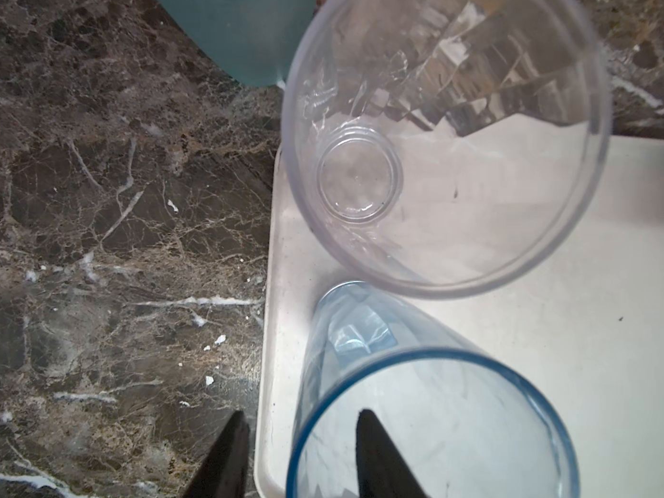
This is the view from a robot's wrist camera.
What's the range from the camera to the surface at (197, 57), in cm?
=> 20.7 centimetres.
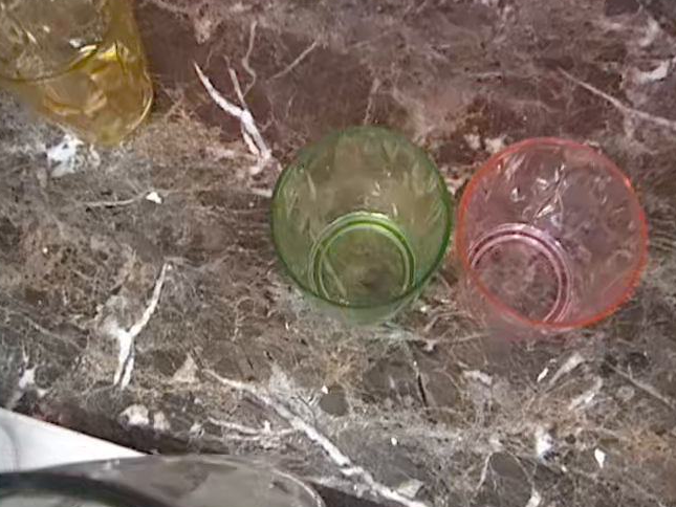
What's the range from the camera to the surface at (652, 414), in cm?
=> 37.9 centimetres.
